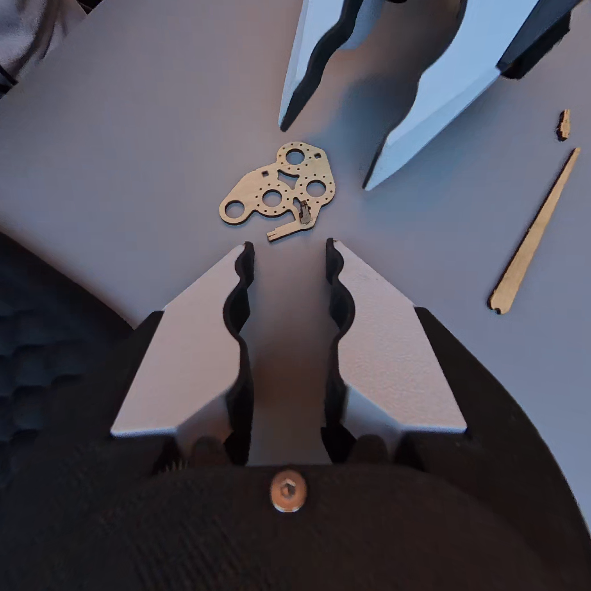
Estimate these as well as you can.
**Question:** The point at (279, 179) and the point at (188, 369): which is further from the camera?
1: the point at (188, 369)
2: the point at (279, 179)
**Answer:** 2: the point at (279, 179)

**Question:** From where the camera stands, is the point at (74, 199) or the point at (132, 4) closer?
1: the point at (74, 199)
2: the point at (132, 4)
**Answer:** 1: the point at (74, 199)

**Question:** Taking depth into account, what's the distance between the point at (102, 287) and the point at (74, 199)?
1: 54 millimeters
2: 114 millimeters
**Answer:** 1: 54 millimeters

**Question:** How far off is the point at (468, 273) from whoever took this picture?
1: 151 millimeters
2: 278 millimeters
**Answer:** 1: 151 millimeters

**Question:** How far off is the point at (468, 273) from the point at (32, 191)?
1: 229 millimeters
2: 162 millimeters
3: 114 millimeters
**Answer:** 1: 229 millimeters

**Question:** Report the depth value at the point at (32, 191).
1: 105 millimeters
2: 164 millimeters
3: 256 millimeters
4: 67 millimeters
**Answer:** 2: 164 millimeters

